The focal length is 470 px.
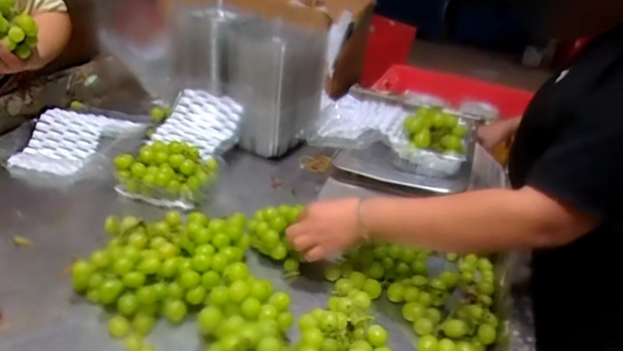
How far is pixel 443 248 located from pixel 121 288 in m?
0.447

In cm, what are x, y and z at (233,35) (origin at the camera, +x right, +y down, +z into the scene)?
(-14.8, -26.5, 88.5)

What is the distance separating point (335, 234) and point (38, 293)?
0.437 meters

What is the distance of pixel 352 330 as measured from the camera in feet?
1.888

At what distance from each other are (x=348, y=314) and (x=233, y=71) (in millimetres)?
528

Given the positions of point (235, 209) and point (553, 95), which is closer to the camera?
point (553, 95)

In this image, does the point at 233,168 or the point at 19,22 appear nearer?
the point at 19,22

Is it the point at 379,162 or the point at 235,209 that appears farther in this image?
the point at 235,209

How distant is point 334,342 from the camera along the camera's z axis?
0.562 meters

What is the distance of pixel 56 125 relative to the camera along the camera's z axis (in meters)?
0.931

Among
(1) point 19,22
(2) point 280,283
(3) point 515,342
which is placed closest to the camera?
(3) point 515,342

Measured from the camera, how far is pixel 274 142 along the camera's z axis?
3.319ft

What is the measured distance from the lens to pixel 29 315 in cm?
63.3

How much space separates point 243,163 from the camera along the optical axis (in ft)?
3.296

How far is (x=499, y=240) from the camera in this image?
0.552 m

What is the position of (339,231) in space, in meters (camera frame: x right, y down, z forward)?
(0.040, 0.081, 0.671)

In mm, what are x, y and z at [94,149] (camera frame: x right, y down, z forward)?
(-426, -51, 915)

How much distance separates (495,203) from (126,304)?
19.64 inches

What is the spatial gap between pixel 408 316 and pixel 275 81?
51.6cm

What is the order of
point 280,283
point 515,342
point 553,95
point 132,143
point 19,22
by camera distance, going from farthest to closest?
1. point 132,143
2. point 19,22
3. point 280,283
4. point 553,95
5. point 515,342

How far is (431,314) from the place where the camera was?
660 millimetres

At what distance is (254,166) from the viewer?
1.009 m

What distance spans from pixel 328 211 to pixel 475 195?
21.9 centimetres
